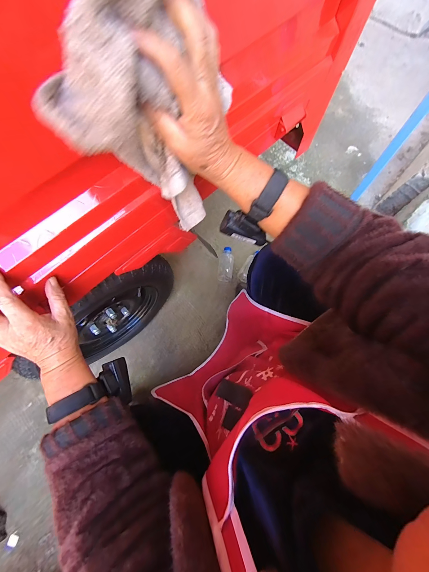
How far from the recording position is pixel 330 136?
1224mm

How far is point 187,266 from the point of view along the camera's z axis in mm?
1017

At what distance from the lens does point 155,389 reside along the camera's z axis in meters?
0.616

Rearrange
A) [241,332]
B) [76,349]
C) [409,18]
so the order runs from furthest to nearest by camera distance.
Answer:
[409,18]
[241,332]
[76,349]

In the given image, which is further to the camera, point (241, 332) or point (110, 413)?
point (241, 332)

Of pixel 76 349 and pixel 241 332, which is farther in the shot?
pixel 241 332

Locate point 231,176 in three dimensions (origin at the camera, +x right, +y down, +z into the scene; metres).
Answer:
(0.020, -0.132, 0.279)

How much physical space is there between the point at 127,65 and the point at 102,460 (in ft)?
1.240

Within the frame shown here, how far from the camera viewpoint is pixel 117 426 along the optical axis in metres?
0.297

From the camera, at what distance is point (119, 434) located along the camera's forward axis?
0.297m

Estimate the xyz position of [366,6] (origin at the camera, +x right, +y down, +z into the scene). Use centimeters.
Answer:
(25.3, -46.4, 38.3)

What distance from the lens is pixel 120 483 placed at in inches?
10.31

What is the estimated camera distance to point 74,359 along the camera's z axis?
33.2 centimetres

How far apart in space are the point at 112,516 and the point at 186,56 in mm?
443

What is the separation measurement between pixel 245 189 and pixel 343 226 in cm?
12.5

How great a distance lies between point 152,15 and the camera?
0.543 ft

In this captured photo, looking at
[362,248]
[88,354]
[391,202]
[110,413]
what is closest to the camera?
[362,248]

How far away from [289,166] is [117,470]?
126.5cm

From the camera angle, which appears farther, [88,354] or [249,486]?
[88,354]

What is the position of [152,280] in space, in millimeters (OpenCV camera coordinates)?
(-180, -16, 668)

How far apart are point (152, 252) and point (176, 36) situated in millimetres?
347

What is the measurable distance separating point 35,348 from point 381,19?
2526 millimetres

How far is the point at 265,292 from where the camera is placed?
1.698 ft
